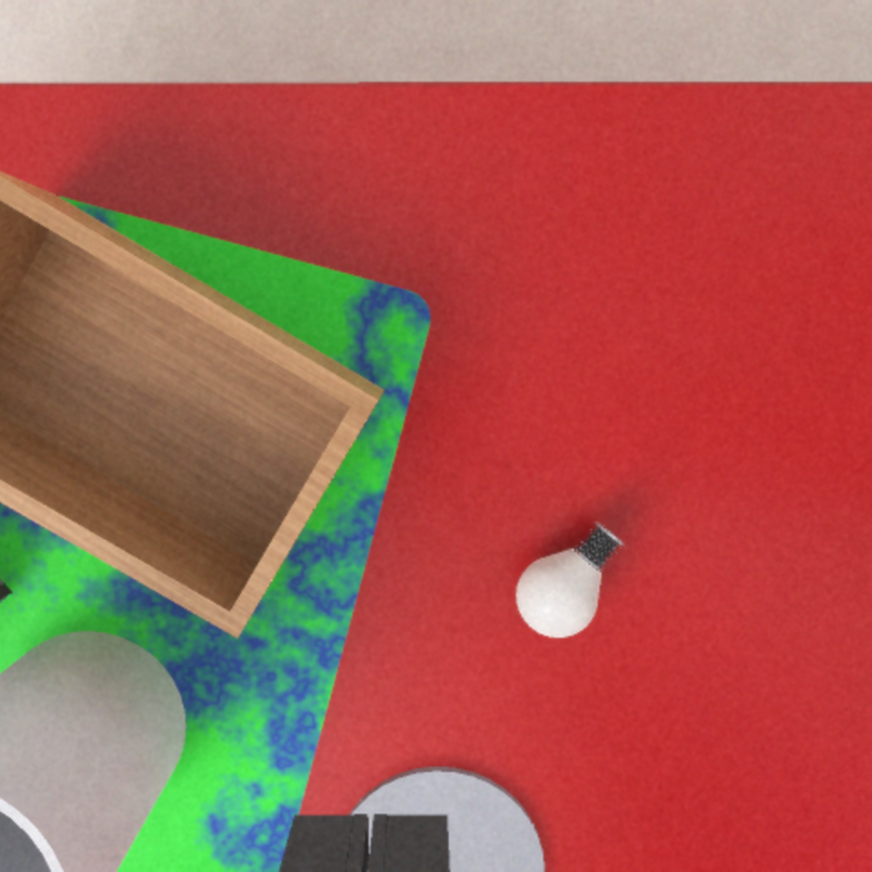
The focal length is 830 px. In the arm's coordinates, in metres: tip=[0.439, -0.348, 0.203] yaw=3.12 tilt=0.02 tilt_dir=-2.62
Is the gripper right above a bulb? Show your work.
Bulb: at (565, 585)
Going straight down, the gripper lands at: (396, 551)
Error right in the image ≈ 0.063 m
Error up in the image ≈ -0.007 m
Image right, in the arm's axes = (cos(yaw), sin(yaw)) = (cos(3.12), sin(3.12)) = (-1.000, 0.022)
Image up, in the arm's axes = (-sin(yaw), cos(yaw)) = (-0.022, -1.000)
Move = error right × image right + error up × image up = 0.063 × (-1.000, 0.022) + (-0.007) × (-0.022, -1.000) = (-0.063, 0.008) m
New position = tip + move = (0.439, -0.348) + (-0.063, 0.008) = (0.376, -0.340) m
Length of the move = √((-0.063)² + 0.008²) = 0.064 m
Lined up (within 0.02 m)? 0.064 ≥ 0.02, so no
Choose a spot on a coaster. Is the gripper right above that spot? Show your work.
Coaster: at (473, 816)
Going straight down, the gripper lands at: (396, 551)
Error right in the image ≈ 0.030 m
Error up in the image ≈ -0.110 m
Image right, in the arm's axes = (cos(yaw), sin(yaw)) = (cos(3.12), sin(3.12)) = (-1.000, 0.022)
Image up, in the arm's axes = (-sin(yaw), cos(yaw)) = (-0.022, -1.000)
Move = error right × image right + error up × image up = 0.030 × (-1.000, 0.022) + (-0.110) × (-0.022, -1.000) = (-0.028, 0.111) m
New position = tip + move = (0.439, -0.348) + (-0.028, 0.111) = (0.411, -0.237) m
Length of the move = √((-0.028)² + 0.111²) = 0.114 m
Lined up (within 0.02 m)? 0.114 ≥ 0.02, so no
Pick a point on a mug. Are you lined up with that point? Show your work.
Mug: at (29, 758)
Going straight down, the gripper lands at: (396, 551)
Error right in the image ≈ -0.106 m
Error up in the image ≈ -0.036 m
Image right, in the arm's axes = (cos(yaw), sin(yaw)) = (cos(3.12), sin(3.12)) = (-1.000, 0.022)
Image up, in the arm's axes = (-sin(yaw), cos(yaw)) = (-0.022, -1.000)
Move = error right × image right + error up × image up = -0.106 × (-1.000, 0.022) + (-0.036) × (-0.022, -1.000) = (0.107, 0.034) m
New position = tip + move = (0.439, -0.348) + (0.107, 0.034) = (0.546, -0.314) m
Length of the move = √(0.107² + 0.034²) = 0.112 m
Lined up (within 0.02 m)? 0.112 ≥ 0.02, so no
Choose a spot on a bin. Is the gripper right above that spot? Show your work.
Bin: at (109, 396)
Going straight down, the gripper lands at: (396, 551)
Error right in the image ≈ -0.110 m
Error up in the image ≈ 0.065 m
Image right, in the arm's axes = (cos(yaw), sin(yaw)) = (cos(3.12), sin(3.12)) = (-1.000, 0.022)
Image up, in the arm's axes = (-sin(yaw), cos(yaw)) = (-0.022, -1.000)
Move = error right × image right + error up × image up = -0.110 × (-1.000, 0.022) + 0.065 × (-0.022, -1.000) = (0.109, -0.067) m
New position = tip + move = (0.439, -0.348) + (0.109, -0.067) = (0.548, -0.415) m
Length of the move = √(0.109² + (-0.067)²) = 0.128 m
Lined up (within 0.02 m)? 0.128 ≥ 0.02, so no
